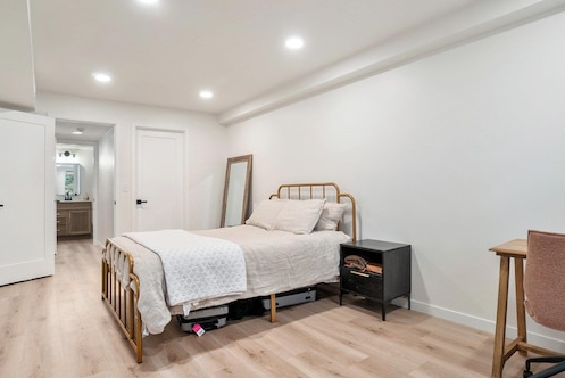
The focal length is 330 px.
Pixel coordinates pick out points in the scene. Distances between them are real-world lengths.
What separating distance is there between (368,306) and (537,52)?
2.51 metres

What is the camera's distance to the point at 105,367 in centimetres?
212

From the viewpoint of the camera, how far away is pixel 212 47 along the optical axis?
322 centimetres

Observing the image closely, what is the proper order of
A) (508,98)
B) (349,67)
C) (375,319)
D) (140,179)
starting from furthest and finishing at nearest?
(140,179)
(349,67)
(375,319)
(508,98)

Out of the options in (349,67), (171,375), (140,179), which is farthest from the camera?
(140,179)

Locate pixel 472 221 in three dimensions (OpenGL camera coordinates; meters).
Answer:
(1.55, -0.26, -2.65)

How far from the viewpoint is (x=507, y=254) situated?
6.15ft

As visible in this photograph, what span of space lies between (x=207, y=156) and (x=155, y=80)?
76.2 inches

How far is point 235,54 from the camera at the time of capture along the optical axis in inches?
133

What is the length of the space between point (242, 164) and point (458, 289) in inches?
150

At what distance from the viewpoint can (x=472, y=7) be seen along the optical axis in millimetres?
2475

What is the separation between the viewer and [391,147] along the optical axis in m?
3.25

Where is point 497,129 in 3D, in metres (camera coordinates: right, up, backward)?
(1.67, 0.46, -2.51)

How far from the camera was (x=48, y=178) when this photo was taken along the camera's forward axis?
14.1 ft

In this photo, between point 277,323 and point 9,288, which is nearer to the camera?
point 277,323

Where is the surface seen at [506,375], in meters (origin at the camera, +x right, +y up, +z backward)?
(1.38, -1.14, -1.99)

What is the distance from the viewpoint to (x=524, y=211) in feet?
7.76

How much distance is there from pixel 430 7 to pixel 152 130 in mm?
4438

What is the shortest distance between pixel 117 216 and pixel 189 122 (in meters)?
1.94

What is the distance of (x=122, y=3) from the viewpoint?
2.46m

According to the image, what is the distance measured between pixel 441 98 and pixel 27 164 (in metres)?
4.75

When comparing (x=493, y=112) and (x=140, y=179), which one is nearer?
(x=493, y=112)

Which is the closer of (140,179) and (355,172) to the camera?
(355,172)
